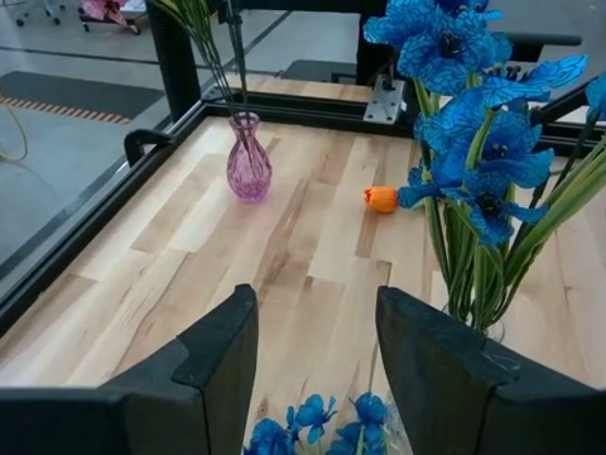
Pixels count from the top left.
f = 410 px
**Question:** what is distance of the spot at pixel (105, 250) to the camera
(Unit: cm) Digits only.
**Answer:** 48.3

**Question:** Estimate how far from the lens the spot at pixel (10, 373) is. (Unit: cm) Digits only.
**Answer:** 36.5

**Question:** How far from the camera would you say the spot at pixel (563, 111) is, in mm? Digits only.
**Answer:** 586

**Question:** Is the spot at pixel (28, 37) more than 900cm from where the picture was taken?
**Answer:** No.

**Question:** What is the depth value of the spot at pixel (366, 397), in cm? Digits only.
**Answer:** 31.3

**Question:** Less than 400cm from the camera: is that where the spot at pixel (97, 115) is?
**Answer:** Yes.

